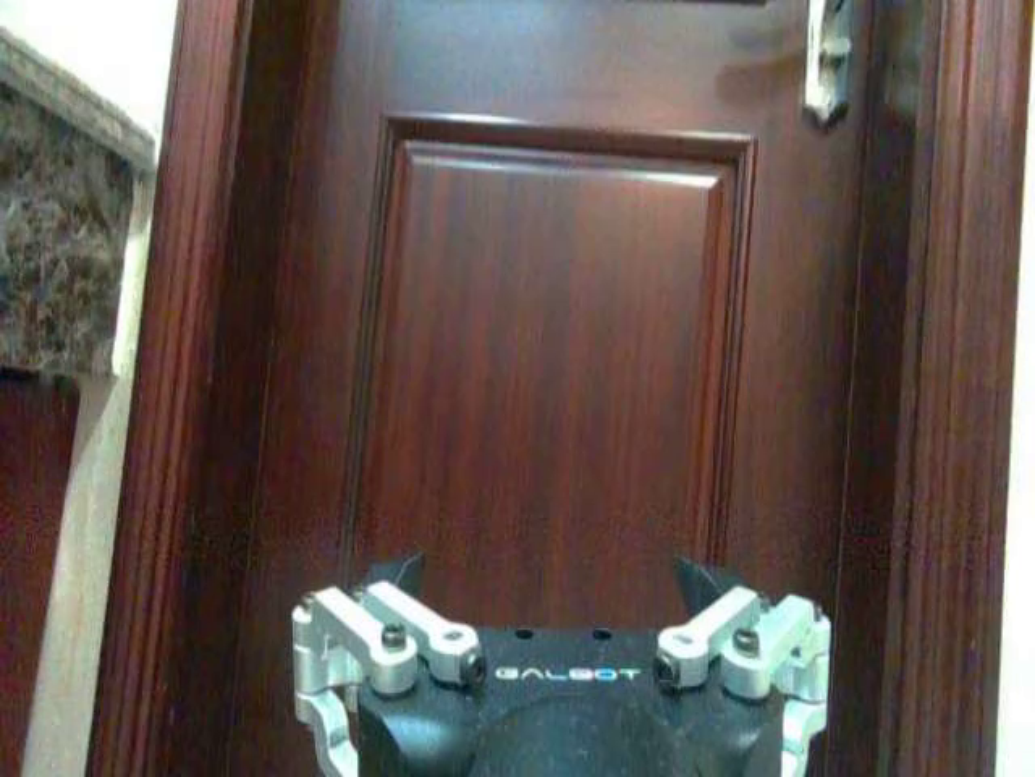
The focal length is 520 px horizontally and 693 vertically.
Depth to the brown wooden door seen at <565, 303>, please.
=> 597 millimeters
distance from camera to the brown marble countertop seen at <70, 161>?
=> 483 millimeters
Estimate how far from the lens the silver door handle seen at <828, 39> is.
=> 557 millimeters
